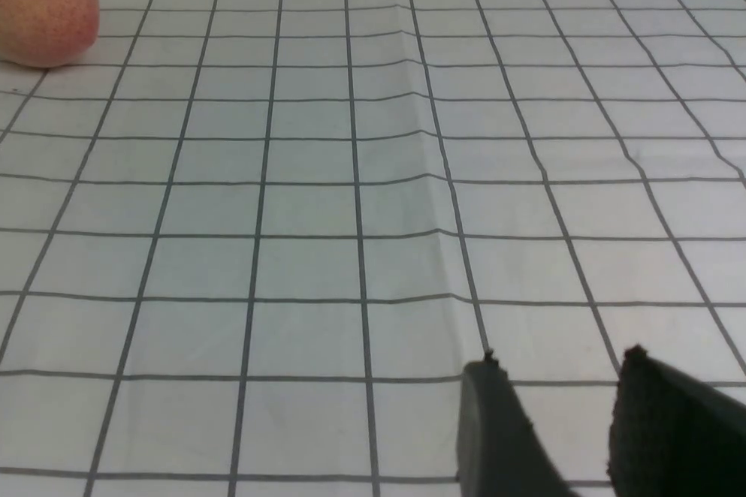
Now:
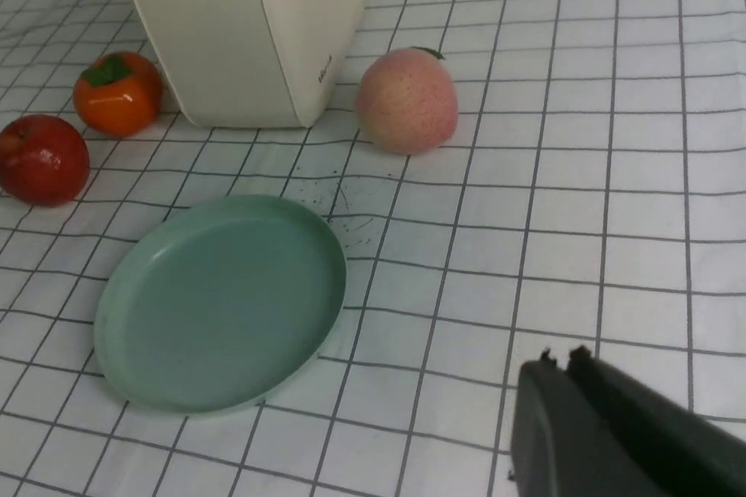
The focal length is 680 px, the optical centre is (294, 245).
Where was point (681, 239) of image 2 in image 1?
[347, 138]
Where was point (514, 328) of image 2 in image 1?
[158, 235]
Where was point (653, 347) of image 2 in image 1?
[320, 238]
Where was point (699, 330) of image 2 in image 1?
[369, 218]
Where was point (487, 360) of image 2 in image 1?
[118, 273]
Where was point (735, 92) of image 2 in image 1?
[395, 19]
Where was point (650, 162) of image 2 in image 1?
[315, 75]
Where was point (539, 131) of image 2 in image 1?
[201, 51]
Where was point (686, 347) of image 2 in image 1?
[355, 235]
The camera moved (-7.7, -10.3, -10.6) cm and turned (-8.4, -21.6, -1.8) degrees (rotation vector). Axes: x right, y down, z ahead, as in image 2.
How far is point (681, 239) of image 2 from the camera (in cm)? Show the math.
Match in image 1: (347, 138)
Lens distortion: small
Without the rotation = (347, 138) rotated by (8.4, 21.6, 1.8) degrees = (640, 19)
Parallax in y = 19 - 239 = -220 px
Pixels from centre = 19 - 245 = -226 px
Depth = (focal length * move down - pixels from centre * move ahead) / parallax = (680 * (-10.3) - (-226) * (-10.6)) / (-220) = (-7004 - 2395.6) / (-220) = -9399.6 / (-220) = 42.7 cm
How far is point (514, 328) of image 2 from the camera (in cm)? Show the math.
Match in image 1: (158, 235)
Lens distortion: small
Without the rotation = (158, 235) rotated by (8.4, 21.6, 1.8) degrees = (420, 133)
Parallax in y = 133 - 328 = -195 px
Pixels from centre = 133 - 245 = -112 px
Depth = (focal length * move down - pixels from centre * move ahead) / parallax = (680 * (-10.3) - (-112) * (-10.6)) / (-195) = (-7004 - 1187.2) / (-195) = -8191.2 / (-195) = 42.0 cm
